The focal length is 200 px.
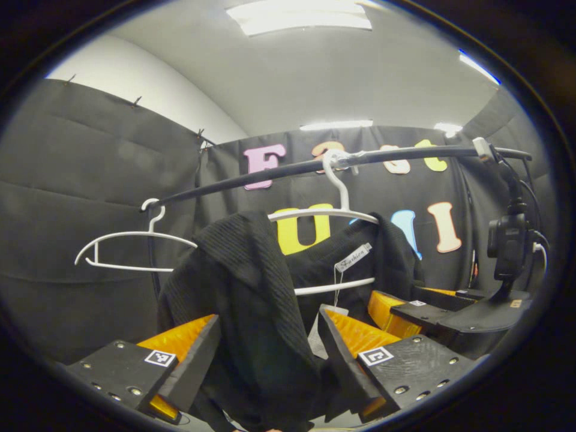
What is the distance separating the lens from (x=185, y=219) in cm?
116.8

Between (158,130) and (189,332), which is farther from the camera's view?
(158,130)

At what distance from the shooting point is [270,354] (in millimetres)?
129

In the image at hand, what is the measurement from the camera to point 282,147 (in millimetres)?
1303

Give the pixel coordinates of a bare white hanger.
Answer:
(129, 248)

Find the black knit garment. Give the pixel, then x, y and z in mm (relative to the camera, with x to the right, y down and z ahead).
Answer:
(243, 282), at (-37, 65, 152)

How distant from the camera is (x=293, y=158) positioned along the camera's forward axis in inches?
49.48

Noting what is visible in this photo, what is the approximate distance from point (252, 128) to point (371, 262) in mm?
3290

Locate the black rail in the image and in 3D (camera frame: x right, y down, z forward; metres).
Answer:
[242, 181], at (-0.080, -0.070, 0.326)

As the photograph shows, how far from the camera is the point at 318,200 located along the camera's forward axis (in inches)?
45.53

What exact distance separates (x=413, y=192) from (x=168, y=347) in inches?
49.18

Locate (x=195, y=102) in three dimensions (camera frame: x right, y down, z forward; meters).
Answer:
(-1.067, -1.573, 1.738)

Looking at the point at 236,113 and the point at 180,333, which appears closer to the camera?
the point at 180,333

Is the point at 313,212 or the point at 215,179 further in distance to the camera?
the point at 215,179

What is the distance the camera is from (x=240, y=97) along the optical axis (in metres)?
2.17

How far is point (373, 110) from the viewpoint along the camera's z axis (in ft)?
7.49

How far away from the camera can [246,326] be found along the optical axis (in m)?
0.14

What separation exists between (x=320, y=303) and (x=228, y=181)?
282 mm

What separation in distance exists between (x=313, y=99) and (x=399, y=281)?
283.2 centimetres

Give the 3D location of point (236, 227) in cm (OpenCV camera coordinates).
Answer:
(-4.8, 1.2, 17.4)
